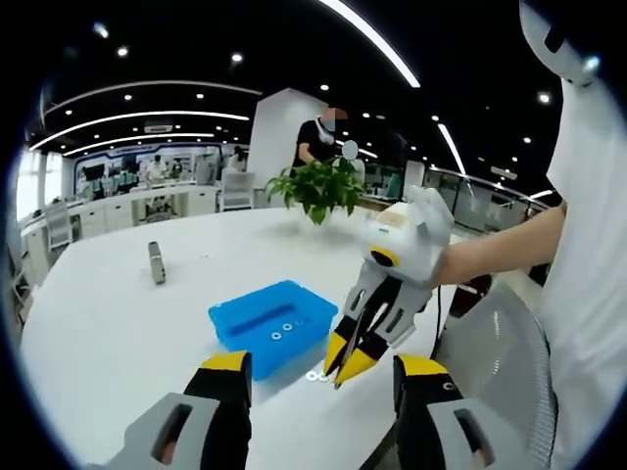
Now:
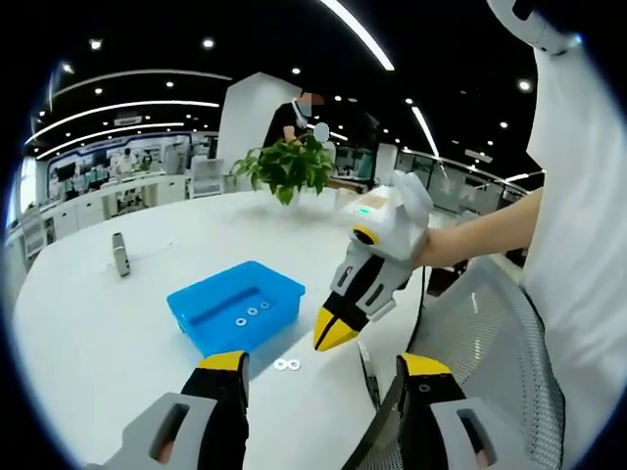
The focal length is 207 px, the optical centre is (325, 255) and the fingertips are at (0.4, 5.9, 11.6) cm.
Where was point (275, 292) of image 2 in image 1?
[309, 310]
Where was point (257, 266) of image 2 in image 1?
[293, 285]
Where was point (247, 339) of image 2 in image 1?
[281, 352]
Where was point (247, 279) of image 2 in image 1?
[283, 296]
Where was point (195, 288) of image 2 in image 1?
[236, 302]
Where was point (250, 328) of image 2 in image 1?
[284, 342]
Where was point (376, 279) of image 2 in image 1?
[395, 303]
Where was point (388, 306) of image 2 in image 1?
[409, 331]
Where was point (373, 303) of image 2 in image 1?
[394, 329]
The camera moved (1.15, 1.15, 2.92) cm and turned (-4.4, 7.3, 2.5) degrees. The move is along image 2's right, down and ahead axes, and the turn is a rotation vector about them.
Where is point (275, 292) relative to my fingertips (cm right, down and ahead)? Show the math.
Match in image 1: (309, 310)
Lens distortion: too large to triangulate
Depth ≈ 32.2 cm
Right of the camera ≈ -8.0 cm
Down from the camera ≈ 5.9 cm
From the fingertips = (right, down, depth) − fingertips = (-8.0, 5.9, 32.2) − (0.4, 5.9, 11.6) = (-8.4, 0.0, 20.6) cm
Between the fingers? no
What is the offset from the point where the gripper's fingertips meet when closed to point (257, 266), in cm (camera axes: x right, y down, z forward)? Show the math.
Match in image 1: (293, 285)
Lens distortion: too large to triangulate
Depth ≈ 33.1 cm
Right of the camera ≈ -11.4 cm
Down from the camera ≈ 1.9 cm
From the fingertips = (right, down, depth) − fingertips = (-11.4, 1.9, 33.1) − (0.4, 5.9, 11.6) = (-11.8, -4.0, 21.5) cm
Between the fingers? no
